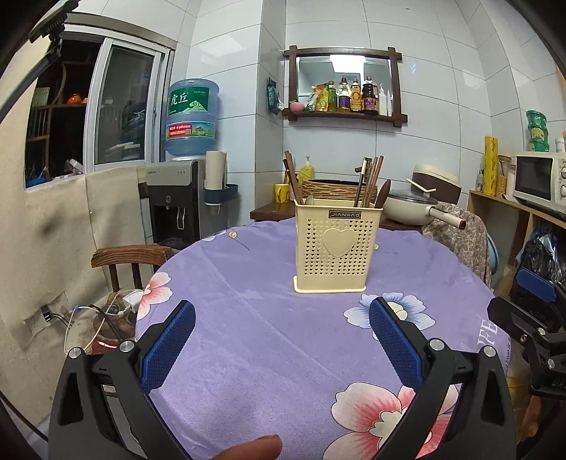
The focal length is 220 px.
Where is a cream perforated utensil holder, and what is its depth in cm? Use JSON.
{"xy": [336, 247], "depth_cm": 34.4}
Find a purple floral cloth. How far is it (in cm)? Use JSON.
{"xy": [254, 318], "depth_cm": 30.3}
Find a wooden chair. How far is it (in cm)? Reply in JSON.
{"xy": [130, 258], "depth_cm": 49.1}
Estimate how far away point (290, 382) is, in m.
0.196
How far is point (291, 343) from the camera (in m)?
0.256
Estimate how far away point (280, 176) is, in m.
1.357
